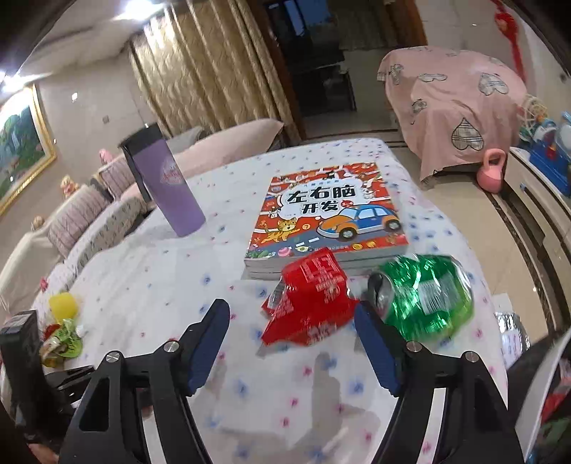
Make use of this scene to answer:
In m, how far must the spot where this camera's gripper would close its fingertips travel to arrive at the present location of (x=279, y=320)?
0.032

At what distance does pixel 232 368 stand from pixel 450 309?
0.593 ft

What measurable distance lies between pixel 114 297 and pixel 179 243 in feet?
0.526

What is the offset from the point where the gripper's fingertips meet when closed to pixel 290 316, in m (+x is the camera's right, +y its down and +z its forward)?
(-0.001, 0.014, 0.023)

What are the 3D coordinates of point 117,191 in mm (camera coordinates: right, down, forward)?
(-1667, -511, 1587)

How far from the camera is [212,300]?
0.227 meters

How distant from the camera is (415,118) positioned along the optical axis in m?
0.927

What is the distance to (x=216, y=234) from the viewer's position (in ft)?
1.043

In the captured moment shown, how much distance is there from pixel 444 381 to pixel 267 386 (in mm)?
133

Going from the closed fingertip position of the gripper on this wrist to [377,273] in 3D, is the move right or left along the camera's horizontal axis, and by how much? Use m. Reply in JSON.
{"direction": "right", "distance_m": 0.063}

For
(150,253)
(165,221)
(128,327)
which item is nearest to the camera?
(128,327)

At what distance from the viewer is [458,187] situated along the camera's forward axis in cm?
94.9

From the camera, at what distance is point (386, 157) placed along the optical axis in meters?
0.348

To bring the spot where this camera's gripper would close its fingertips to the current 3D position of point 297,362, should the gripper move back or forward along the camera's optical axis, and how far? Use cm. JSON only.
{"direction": "forward", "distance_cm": 2.8}

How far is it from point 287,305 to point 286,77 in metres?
2.227

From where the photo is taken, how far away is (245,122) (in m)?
1.930

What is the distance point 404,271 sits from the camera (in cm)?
15.1

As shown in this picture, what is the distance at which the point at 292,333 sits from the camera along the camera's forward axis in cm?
15.5

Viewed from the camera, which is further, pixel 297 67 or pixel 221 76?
pixel 297 67

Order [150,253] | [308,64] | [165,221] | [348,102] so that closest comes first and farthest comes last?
1. [150,253]
2. [165,221]
3. [308,64]
4. [348,102]

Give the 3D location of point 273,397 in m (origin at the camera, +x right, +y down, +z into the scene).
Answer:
(-0.013, 0.117, 0.139)

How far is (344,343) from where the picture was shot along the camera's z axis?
0.518 ft

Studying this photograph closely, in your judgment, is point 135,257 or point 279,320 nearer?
point 279,320

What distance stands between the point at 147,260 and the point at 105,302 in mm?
121

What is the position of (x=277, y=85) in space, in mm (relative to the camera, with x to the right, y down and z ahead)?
(-116, -1446, 1612)

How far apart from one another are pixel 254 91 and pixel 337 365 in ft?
7.152

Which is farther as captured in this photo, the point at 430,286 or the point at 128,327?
the point at 128,327
